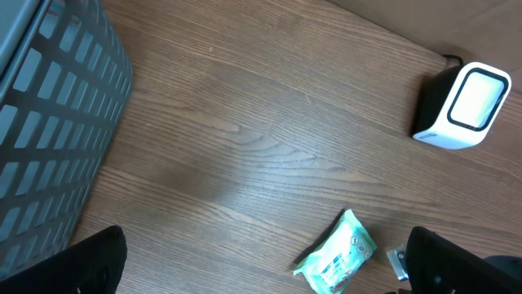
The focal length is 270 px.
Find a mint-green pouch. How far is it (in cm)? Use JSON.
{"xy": [329, 266], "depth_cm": 39.0}
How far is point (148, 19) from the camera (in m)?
0.40
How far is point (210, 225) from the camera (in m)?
0.40
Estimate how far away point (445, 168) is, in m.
0.47
